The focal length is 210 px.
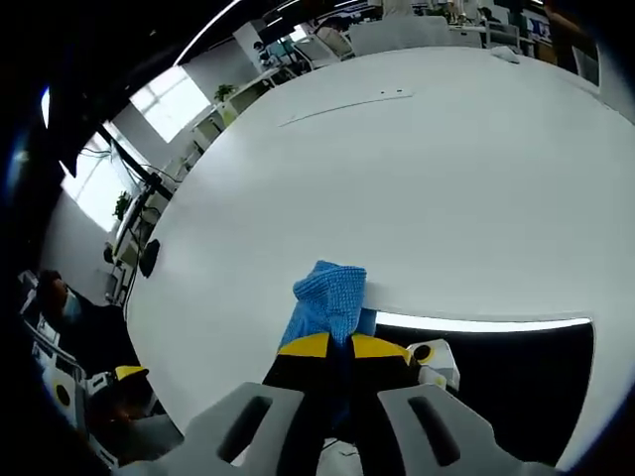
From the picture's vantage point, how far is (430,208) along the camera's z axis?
16.1 centimetres

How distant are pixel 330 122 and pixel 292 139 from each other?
0.077 m

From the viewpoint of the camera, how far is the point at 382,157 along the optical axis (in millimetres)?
220

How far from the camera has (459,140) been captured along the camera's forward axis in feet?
0.615

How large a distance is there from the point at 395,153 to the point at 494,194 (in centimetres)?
12.0

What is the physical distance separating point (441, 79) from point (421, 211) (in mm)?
370

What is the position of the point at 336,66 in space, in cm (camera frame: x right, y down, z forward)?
(3.1, -71.4, 63.7)

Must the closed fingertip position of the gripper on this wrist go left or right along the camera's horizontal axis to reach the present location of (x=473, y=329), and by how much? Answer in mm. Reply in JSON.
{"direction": "right", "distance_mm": 78}

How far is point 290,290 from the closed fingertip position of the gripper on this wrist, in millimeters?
68

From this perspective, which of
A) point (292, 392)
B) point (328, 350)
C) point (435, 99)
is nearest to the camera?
point (292, 392)

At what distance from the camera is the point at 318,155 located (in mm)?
273

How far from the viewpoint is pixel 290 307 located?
0.167 m

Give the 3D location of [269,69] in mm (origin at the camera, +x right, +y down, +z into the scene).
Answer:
(-1126, -3204, 2819)

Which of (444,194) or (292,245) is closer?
(444,194)

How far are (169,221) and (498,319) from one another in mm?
653

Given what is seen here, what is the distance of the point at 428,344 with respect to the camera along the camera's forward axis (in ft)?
0.336

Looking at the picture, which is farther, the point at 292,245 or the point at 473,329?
the point at 292,245

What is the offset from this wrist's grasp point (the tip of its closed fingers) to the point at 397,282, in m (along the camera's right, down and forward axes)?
(0.037, -0.025, 0.014)

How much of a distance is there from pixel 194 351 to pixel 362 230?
234mm

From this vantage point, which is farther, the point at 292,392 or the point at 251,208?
the point at 251,208

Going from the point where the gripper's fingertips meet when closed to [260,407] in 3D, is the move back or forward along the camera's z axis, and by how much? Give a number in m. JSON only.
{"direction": "back", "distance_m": 0.078}

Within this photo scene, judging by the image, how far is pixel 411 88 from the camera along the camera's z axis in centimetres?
30.0

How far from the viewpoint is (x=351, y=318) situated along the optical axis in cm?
10.4

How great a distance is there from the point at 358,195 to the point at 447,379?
175 mm

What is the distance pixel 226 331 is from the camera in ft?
0.589

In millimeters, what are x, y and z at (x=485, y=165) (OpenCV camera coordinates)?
(158, -76, 157)

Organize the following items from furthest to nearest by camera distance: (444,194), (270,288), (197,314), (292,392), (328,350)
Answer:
(197,314), (270,288), (444,194), (328,350), (292,392)
